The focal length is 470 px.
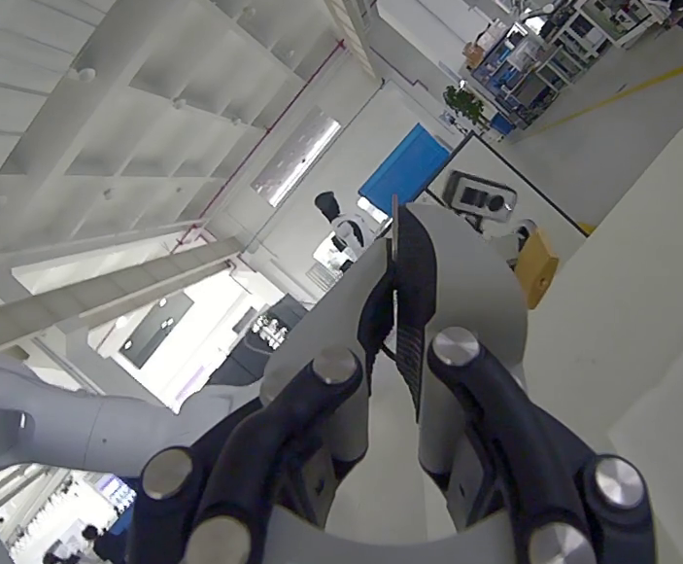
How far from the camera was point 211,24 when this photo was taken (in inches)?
187.15

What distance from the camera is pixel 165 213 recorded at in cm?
646.1

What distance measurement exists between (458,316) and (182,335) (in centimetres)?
672.3

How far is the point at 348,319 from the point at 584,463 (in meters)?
0.054

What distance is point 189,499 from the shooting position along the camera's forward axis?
3.08 inches

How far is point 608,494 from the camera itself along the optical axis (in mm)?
70

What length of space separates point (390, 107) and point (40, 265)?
15.419 feet

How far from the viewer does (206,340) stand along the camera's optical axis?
6494mm

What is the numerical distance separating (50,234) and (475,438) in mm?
5838

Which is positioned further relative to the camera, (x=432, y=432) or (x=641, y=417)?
(x=641, y=417)

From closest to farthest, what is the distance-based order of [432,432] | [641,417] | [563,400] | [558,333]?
[432,432]
[641,417]
[563,400]
[558,333]

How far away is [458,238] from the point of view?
0.360ft

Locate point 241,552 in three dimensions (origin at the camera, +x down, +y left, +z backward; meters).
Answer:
(0.035, 0.013, -0.065)

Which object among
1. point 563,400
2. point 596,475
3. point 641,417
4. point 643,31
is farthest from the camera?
point 643,31

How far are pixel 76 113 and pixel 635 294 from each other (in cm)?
477.8

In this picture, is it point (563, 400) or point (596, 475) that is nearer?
point (596, 475)

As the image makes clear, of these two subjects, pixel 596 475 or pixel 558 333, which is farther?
pixel 558 333

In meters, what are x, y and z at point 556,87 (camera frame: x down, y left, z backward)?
(-2.448, -2.709, -5.428)

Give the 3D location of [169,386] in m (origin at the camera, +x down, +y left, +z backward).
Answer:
(1.304, 2.173, -6.226)

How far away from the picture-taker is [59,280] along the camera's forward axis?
527.1 cm

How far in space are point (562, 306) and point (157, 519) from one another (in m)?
0.624

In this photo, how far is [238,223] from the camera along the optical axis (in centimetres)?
692.2

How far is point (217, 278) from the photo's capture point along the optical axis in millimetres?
6707
